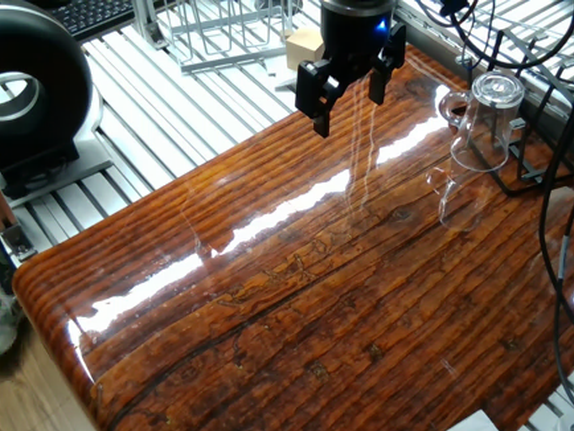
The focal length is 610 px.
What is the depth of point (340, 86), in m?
0.667
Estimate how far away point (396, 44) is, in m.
0.701
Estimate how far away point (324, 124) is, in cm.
70.4
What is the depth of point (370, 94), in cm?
76.1
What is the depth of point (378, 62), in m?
0.687
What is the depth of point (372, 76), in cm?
74.0
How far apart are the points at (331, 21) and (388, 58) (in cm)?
13.2
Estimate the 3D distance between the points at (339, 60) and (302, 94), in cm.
5.6
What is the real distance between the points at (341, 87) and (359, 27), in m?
0.079
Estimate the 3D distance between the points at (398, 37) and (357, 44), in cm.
9.0
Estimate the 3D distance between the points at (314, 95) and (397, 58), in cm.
12.8
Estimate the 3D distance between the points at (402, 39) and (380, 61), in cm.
4.0
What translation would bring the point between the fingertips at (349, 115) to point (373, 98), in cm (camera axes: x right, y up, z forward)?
3.0, 2.5, 1.8
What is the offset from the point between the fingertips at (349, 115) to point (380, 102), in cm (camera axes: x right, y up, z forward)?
3.8, 1.9, 1.1
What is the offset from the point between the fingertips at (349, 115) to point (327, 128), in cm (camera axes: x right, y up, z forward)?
-2.7, -2.2, -3.3
